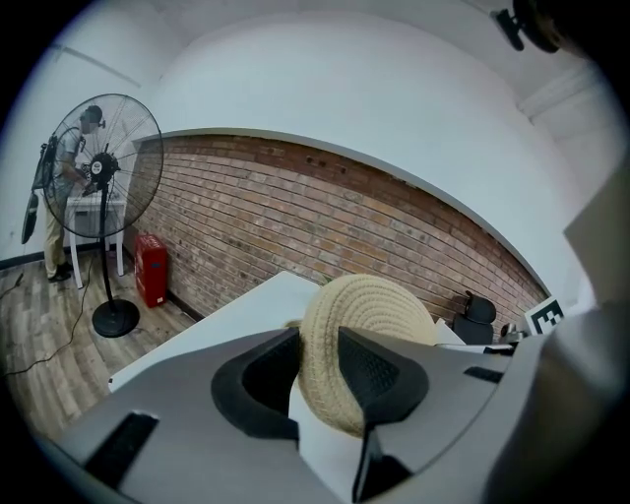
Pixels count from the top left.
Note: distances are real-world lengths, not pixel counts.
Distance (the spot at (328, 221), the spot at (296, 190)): 9.6 inches
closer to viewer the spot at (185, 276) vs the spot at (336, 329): the spot at (336, 329)
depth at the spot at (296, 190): 30.1 inches
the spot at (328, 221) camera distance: 30.2 inches
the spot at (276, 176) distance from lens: 30.2 inches
